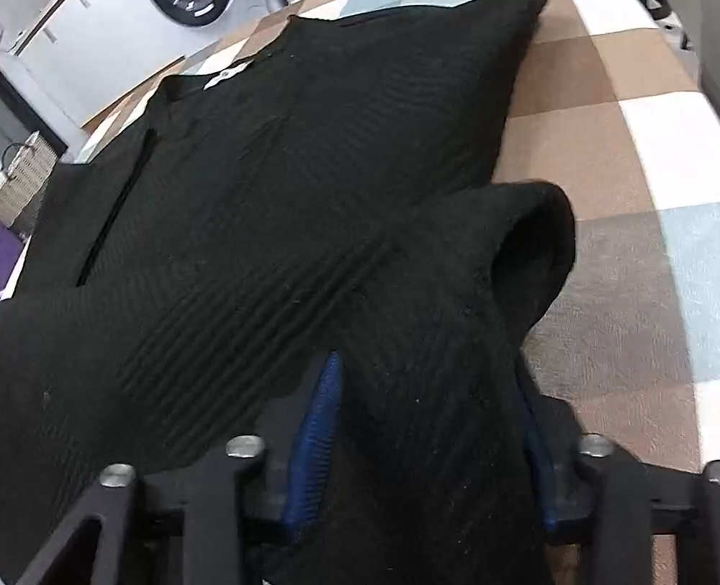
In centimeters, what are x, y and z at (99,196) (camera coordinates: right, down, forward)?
(-24.6, -8.3, 35.4)

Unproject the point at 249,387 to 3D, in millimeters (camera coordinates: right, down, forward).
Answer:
(-37, 32, 142)

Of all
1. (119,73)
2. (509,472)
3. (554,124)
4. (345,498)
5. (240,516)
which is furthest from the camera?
(119,73)

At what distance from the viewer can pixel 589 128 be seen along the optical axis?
167 mm

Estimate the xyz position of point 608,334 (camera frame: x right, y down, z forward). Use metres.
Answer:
(0.078, 0.015, 0.125)

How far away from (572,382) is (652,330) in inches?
1.25

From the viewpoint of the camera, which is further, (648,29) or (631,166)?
(648,29)

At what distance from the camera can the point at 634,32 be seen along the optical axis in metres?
0.18

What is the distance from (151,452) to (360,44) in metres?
0.27

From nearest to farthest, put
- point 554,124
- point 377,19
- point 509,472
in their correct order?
point 509,472, point 554,124, point 377,19

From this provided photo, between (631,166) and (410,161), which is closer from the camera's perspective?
(631,166)

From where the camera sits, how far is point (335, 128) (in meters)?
0.23

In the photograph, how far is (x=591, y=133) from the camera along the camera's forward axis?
0.17 meters

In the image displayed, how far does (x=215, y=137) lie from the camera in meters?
0.30

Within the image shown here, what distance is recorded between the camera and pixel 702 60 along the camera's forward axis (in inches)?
9.18

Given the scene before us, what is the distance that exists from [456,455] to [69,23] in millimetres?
3053

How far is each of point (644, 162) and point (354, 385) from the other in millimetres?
141

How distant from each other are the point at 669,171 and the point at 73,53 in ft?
10.34

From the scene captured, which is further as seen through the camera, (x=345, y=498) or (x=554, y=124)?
(x=554, y=124)

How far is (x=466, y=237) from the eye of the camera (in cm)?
12.1

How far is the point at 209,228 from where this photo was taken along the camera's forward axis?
0.24 metres

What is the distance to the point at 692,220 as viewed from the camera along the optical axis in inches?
4.92

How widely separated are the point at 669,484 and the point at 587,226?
0.353 feet
